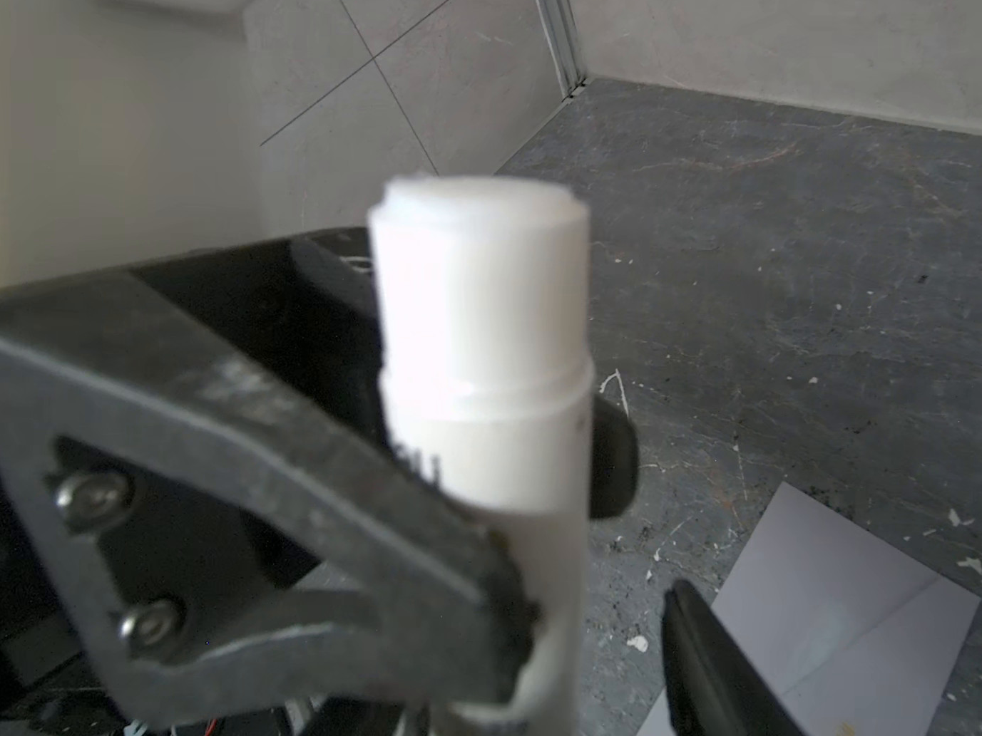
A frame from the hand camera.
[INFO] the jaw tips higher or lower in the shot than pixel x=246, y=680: higher
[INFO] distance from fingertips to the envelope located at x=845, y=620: 27.4 centimeters
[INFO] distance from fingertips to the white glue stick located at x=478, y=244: 7.7 centimeters
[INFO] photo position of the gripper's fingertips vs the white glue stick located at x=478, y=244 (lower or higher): lower
